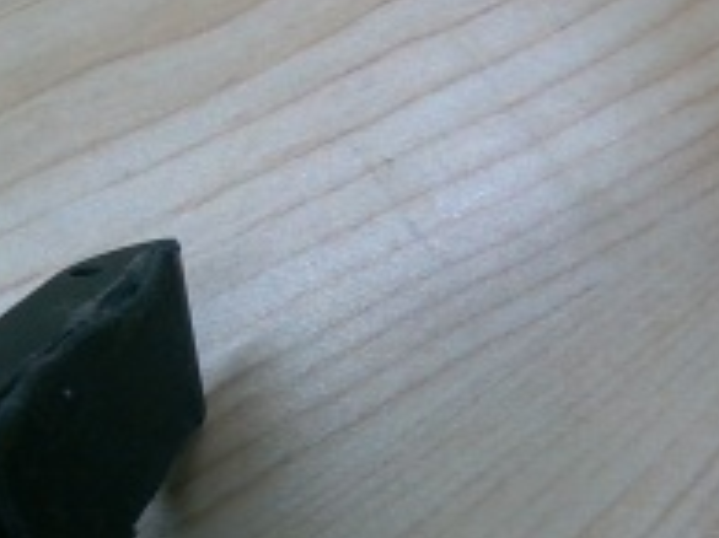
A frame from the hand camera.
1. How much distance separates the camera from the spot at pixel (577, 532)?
0.088 m
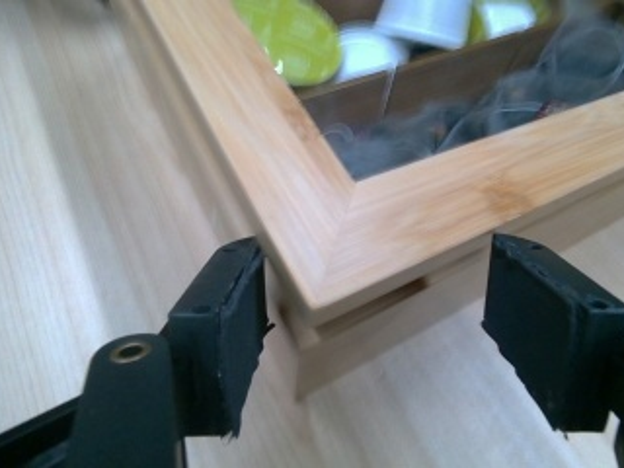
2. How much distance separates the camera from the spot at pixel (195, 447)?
0.157 m
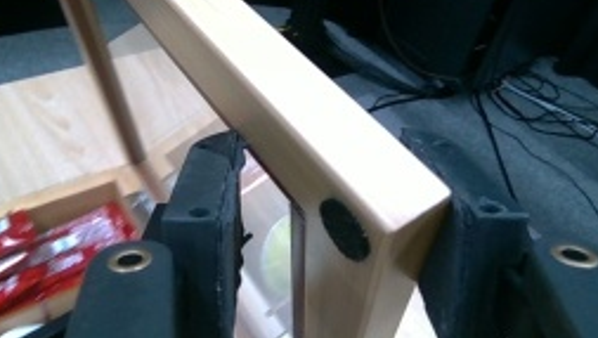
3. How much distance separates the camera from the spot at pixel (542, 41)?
1.850 m
